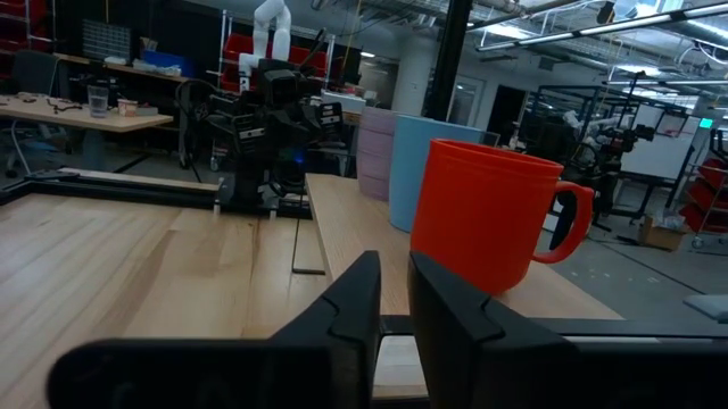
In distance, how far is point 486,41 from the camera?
495.8cm

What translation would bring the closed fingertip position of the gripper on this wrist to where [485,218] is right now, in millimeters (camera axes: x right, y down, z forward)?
(60, -13, 108)

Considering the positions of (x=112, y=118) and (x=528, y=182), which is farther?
(x=112, y=118)

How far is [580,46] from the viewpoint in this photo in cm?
478.8

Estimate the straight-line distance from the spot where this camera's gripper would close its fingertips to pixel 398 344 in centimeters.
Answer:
8.4

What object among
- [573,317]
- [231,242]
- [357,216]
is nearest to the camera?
[573,317]

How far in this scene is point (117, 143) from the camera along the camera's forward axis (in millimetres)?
4118

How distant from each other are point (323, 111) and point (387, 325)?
18.89 inches

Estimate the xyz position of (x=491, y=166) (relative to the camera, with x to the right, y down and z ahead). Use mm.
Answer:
(72, -24, 210)

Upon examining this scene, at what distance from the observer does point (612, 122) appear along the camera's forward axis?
14.192 ft

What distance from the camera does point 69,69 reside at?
3.58 m

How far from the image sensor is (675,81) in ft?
15.06

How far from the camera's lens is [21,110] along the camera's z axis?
1.70 metres

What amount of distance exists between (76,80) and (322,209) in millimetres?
2300

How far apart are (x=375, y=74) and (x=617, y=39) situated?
3120 mm

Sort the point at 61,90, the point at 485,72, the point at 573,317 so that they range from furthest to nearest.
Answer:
the point at 485,72 > the point at 61,90 > the point at 573,317

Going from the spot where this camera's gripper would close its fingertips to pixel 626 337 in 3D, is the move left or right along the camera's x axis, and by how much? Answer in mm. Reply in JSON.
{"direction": "right", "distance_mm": 144}

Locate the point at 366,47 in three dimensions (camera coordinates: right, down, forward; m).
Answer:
(0.003, -2.092, 4.765)

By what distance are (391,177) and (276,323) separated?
215mm

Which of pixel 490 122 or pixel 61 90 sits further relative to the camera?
pixel 490 122

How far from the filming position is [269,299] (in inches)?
18.24

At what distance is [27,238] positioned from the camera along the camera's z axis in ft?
1.63

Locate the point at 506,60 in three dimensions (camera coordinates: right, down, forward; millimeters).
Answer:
(1901, -2003, 4970)

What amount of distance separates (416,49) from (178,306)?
5.00 meters

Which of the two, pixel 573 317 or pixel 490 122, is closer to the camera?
pixel 573 317

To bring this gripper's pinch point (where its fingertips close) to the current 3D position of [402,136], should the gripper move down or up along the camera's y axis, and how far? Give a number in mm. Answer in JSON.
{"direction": "up", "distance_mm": 83}

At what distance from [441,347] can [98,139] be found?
8.851ft
